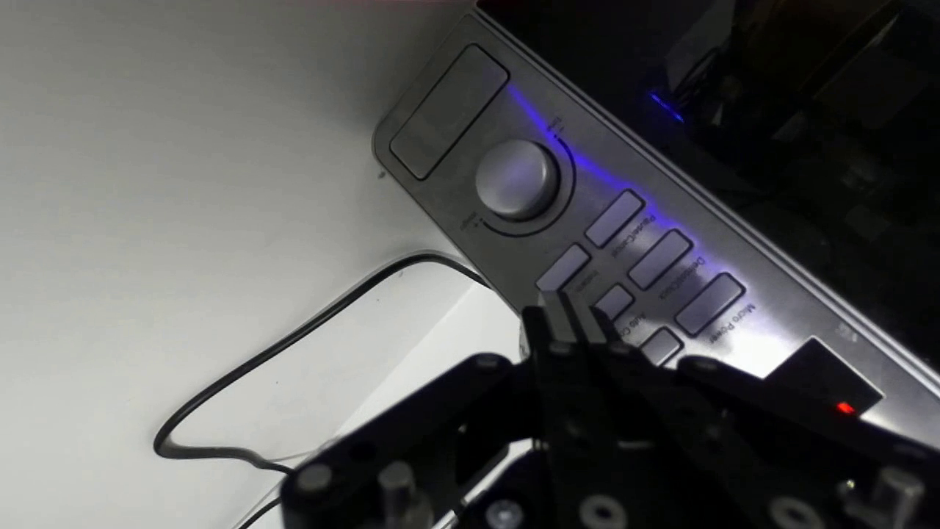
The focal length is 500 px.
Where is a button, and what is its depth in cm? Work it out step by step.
Position in the image: (563, 266)
Edge pixels: (541, 291), (583, 250)
Size in the image = √((583 - 541)² + (291 - 250)²) = 59 px
Actual size ≈ 2.2 cm
Distance = focal length · actual size / size in the image = 500 · 2.2 / 59 = 18.6 cm
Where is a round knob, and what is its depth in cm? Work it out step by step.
Position in the image: (515, 180)
Edge pixels: (479, 161), (555, 199)
Size in the image = √((555 - 479)² + (199 - 161)²) = 85 px
Actual size ≈ 3.4 cm
Distance = focal length · actual size / size in the image = 500 · 3.4 / 85 = 20.0 cm
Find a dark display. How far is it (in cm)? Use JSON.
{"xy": [822, 386], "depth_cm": 15.6}
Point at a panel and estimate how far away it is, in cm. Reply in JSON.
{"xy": [506, 253], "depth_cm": 20.3}
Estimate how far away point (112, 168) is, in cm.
18.0
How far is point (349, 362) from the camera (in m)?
0.463
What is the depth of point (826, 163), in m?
0.161
